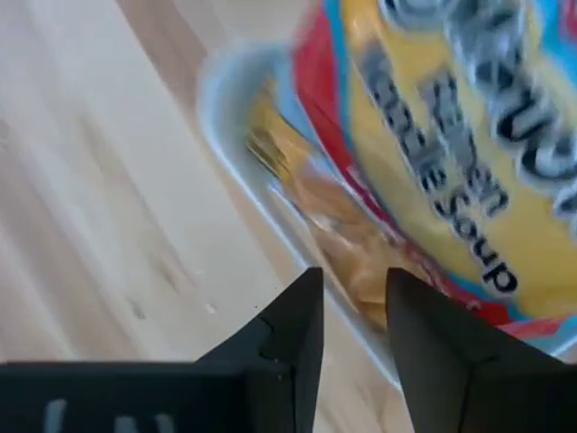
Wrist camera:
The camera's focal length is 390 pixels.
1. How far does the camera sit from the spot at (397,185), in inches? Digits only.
4
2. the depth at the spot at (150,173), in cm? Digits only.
22
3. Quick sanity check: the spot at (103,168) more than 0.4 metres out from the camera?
No
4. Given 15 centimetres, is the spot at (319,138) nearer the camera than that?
Yes
